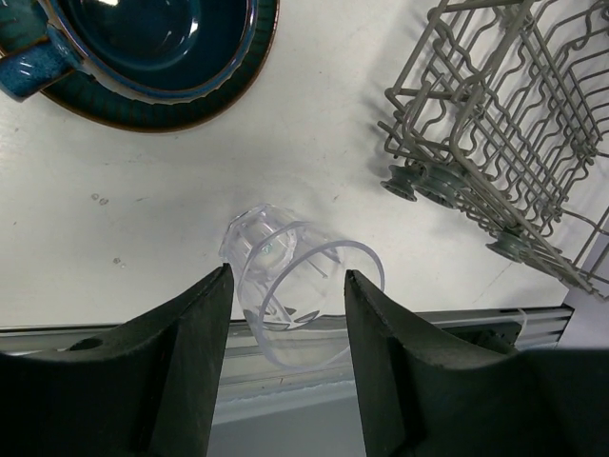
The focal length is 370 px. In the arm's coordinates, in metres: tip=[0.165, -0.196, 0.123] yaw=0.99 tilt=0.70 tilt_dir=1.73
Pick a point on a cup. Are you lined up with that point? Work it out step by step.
Cup: at (155, 51)
Where the gripper would land if it went straight down: (200, 193)
Error right in the image ≈ -0.018 m
Error up in the image ≈ 0.082 m
Image right, in the arm's axes = (cos(yaw), sin(yaw)) = (cos(0.99), sin(0.99)) = (0.549, 0.836)
Image up, in the arm's axes = (-sin(yaw), cos(yaw)) = (-0.836, 0.549)
Move = error right × image right + error up × image up = -0.018 × (0.549, 0.836) + 0.082 × (-0.836, 0.549) = (-0.078, 0.030) m
Goal = tip + move = (0.165, -0.196) + (-0.078, 0.030) = (0.087, -0.166) m
Distance to move = √((-0.078)² + 0.030²) = 0.084 m
Lined up (within 0.02 m)? 0.084 ≥ 0.02, so no
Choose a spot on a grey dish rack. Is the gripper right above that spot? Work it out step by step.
Grey dish rack: at (496, 128)
Where the gripper would land if it went straight down: (200, 193)
Error right in the image ≈ 0.279 m
Error up in the image ≈ 0.024 m
Image right, in the arm's axes = (cos(yaw), sin(yaw)) = (cos(0.99), sin(0.99)) = (0.549, 0.836)
Image up, in the arm's axes = (-sin(yaw), cos(yaw)) = (-0.836, 0.549)
Move = error right × image right + error up × image up = 0.279 × (0.549, 0.836) + 0.024 × (-0.836, 0.549) = (0.133, 0.246) m
Goal = tip + move = (0.165, -0.196) + (0.133, 0.246) = (0.298, 0.050) m
Distance to move = √(0.133² + 0.246²) = 0.280 m
Lined up (within 0.02 m)? 0.280 ≥ 0.02, so no
